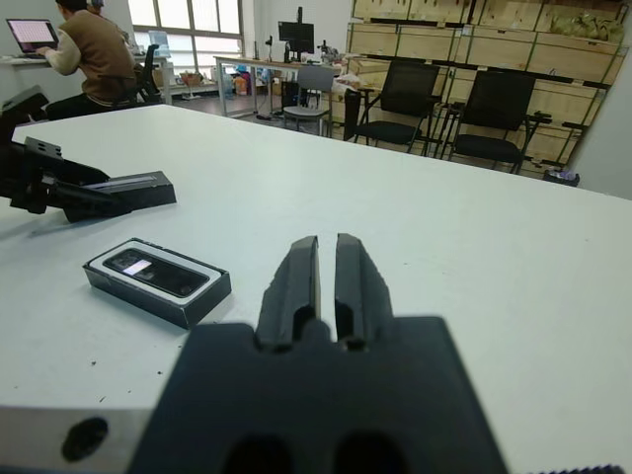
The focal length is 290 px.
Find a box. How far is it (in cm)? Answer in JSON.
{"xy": [183, 311], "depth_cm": 20.2}
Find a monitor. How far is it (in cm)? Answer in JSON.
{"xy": [297, 34], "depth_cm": 332.6}
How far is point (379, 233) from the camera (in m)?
0.361
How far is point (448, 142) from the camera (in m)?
2.494
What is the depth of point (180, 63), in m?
3.983
